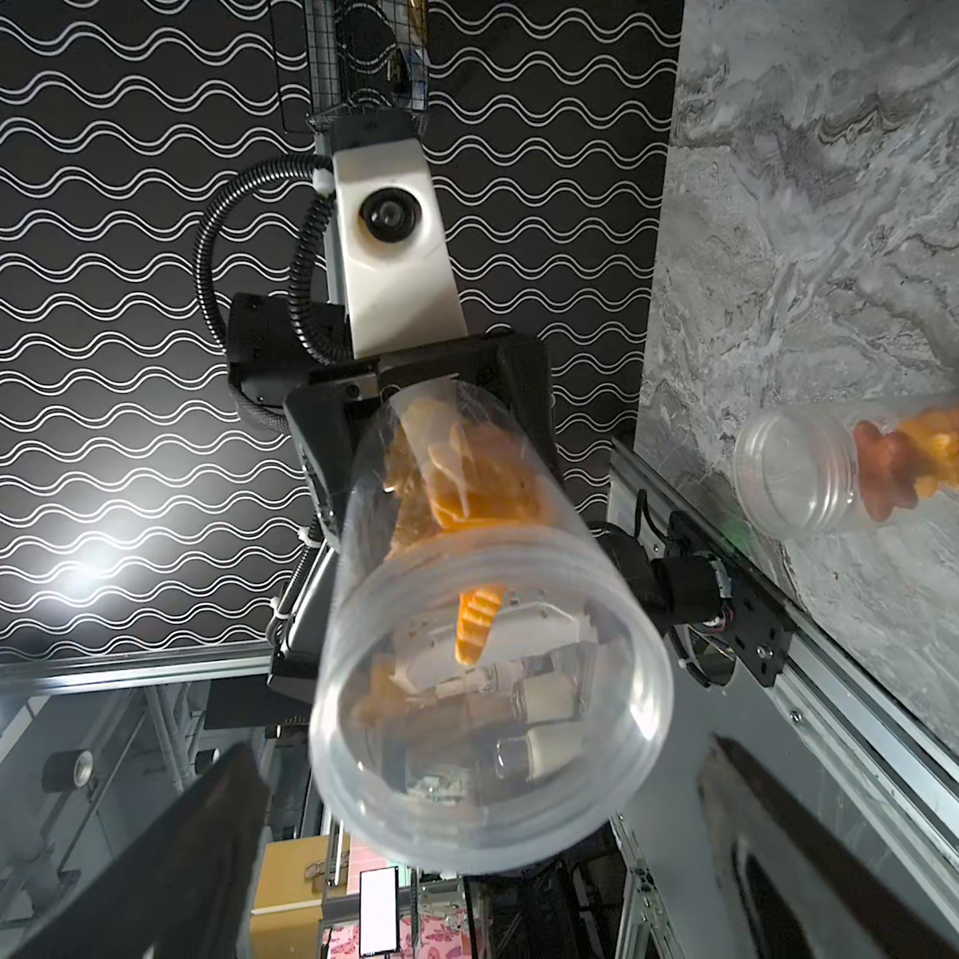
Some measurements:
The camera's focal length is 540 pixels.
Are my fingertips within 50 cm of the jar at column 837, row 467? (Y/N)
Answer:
Y
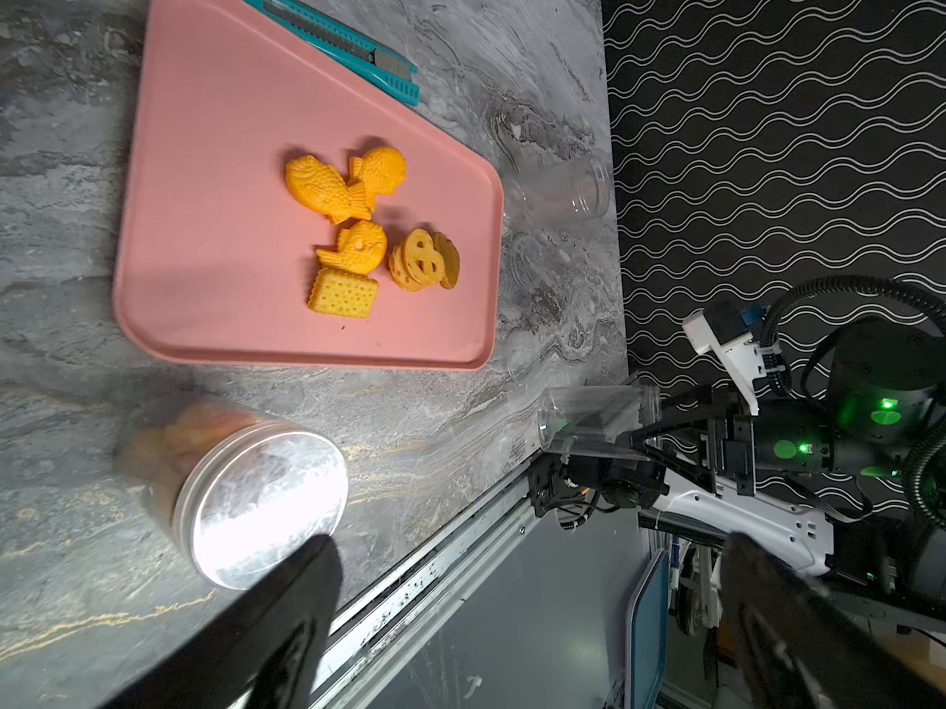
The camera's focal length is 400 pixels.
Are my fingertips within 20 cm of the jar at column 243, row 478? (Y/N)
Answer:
Y
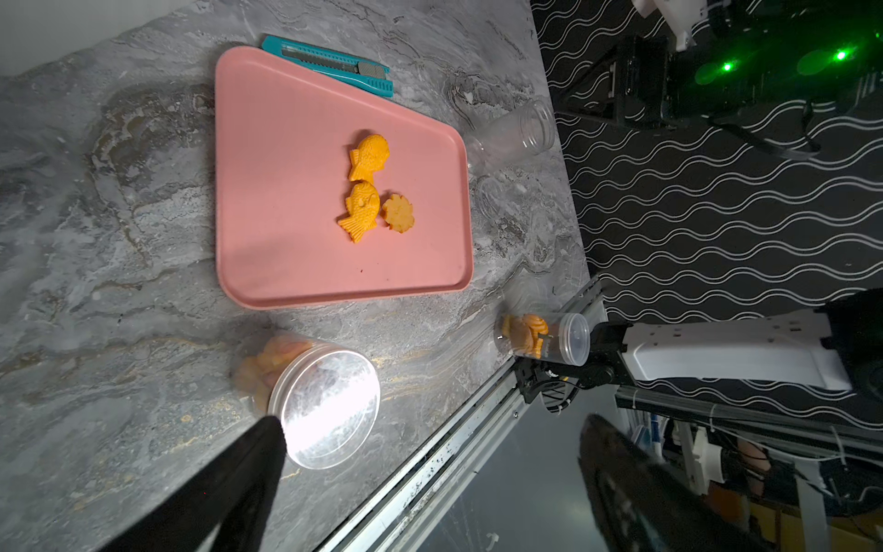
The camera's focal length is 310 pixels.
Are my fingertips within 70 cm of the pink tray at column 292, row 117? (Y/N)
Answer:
Y
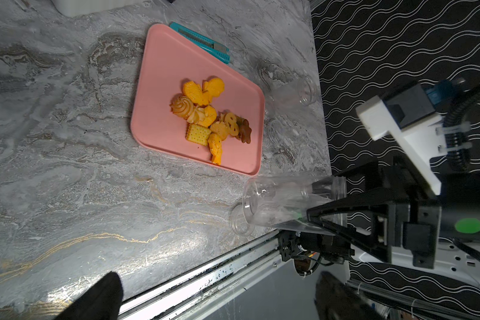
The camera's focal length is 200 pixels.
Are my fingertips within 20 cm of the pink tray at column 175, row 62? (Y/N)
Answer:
N
